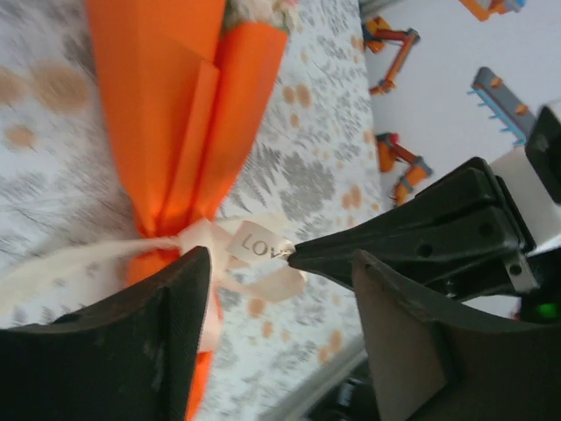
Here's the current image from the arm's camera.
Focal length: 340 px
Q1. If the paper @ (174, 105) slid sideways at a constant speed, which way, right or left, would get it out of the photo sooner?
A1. Left.

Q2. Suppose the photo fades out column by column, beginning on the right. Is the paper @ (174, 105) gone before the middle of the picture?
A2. No.

